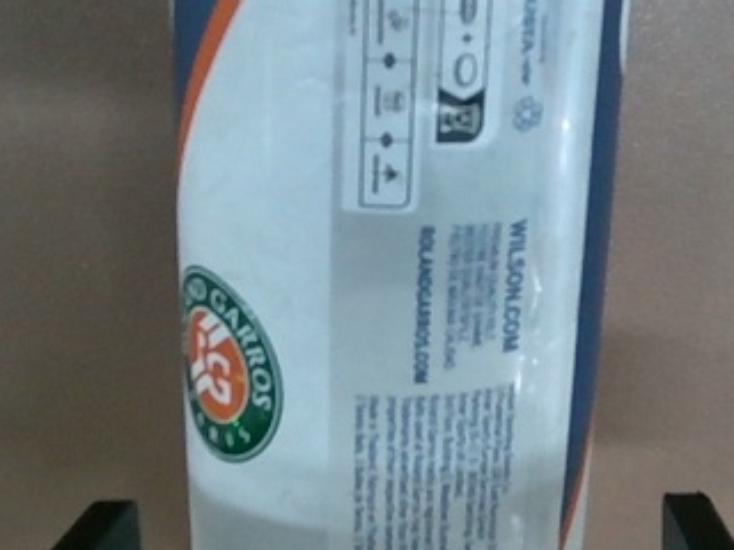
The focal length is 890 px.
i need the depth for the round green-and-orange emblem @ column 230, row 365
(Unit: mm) 128 mm
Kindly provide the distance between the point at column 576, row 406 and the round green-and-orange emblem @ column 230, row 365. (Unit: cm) 5.1 cm
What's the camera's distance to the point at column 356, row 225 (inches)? 4.5 in
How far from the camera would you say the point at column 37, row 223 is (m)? 0.192 m
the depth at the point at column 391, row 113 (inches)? 4.3 in
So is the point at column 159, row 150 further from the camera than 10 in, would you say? no
